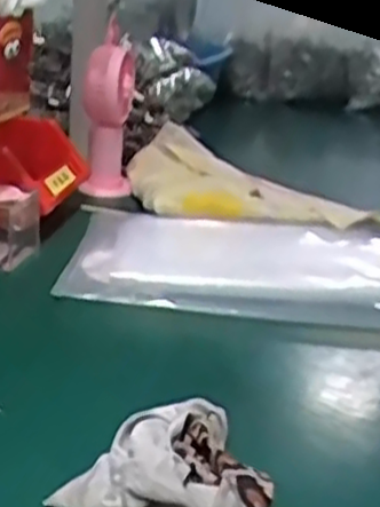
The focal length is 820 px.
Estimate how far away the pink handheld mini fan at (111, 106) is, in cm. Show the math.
Endpoints: (112, 16), (106, 198)
Physical size ~ 19.1 cm
Apparent size = sqrt((112 - 106)**2 + (198 - 16)**2) = 182 px
Depth = focal length * physical size / apparent size = 820 * 19.1 / 182 = 86.1 cm
